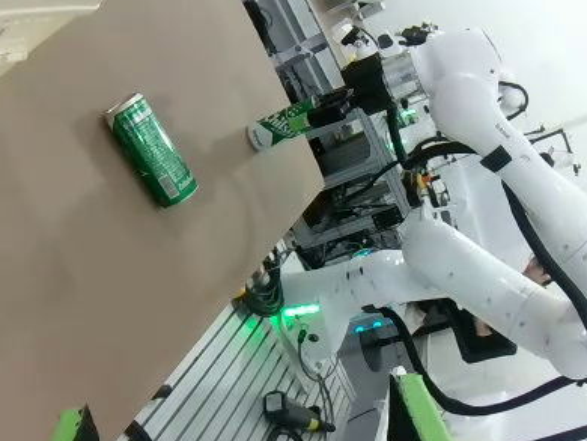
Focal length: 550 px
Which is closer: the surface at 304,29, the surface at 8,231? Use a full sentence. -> Between the surface at 304,29 and the surface at 8,231, the one more in the foreground is the surface at 8,231.
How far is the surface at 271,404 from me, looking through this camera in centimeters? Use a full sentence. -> Judging by eye, the surface at 271,404 is 94.8 centimeters from the camera.
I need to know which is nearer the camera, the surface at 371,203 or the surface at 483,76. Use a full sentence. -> Of the surface at 371,203 and the surface at 483,76, the one in front from the camera's view is the surface at 483,76.
